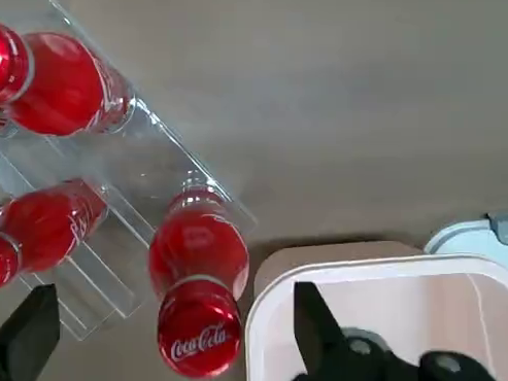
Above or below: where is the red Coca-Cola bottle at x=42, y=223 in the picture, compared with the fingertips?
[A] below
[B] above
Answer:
[B]
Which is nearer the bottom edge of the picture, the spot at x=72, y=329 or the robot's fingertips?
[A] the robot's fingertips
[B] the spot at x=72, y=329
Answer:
[B]
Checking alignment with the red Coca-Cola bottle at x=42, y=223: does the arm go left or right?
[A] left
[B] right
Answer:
[A]
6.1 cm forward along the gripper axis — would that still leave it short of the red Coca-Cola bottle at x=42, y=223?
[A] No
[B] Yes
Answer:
[B]
